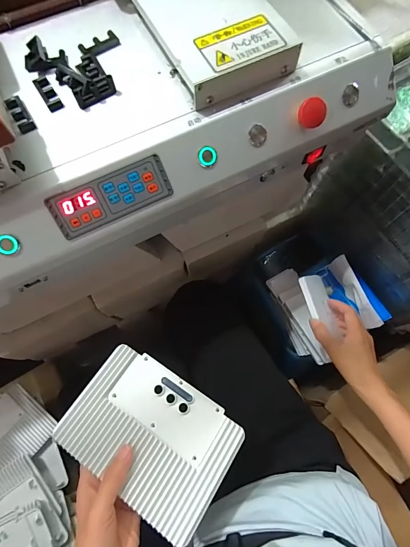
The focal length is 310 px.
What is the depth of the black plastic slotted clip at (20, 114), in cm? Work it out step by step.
Opposite edges: (10, 97), (29, 132)
Physical size: about 4.0 cm
Apparent size = sqrt((29 - 10)^2 + (132 - 97)^2) = 40 px
Depth = focal length * physical size / apparent size = 310 * 4.0 / 40 = 31.0 cm
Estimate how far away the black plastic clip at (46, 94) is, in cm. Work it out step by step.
Opposite edges: (38, 78), (58, 110)
Physical size: about 4.0 cm
Apparent size = sqrt((58 - 38)^2 + (110 - 78)^2) = 38 px
Depth = focal length * physical size / apparent size = 310 * 4.0 / 38 = 32.6 cm
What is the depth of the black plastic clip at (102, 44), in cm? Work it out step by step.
Opposite edges: (81, 53), (117, 37)
Physical size: about 4.4 cm
Apparent size = sqrt((117 - 81)^2 + (53 - 37)^2) = 39 px
Depth = focal length * physical size / apparent size = 310 * 4.4 / 39 = 35.0 cm
